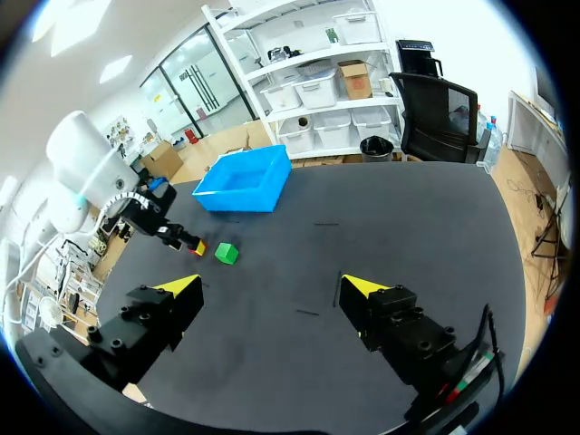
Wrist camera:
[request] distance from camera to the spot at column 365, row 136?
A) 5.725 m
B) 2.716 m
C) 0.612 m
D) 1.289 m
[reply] D
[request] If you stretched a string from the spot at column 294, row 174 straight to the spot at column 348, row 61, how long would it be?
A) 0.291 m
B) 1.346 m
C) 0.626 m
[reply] B
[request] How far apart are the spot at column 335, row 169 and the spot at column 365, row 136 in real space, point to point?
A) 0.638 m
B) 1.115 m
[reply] B
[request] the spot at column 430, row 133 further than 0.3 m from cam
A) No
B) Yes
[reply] B
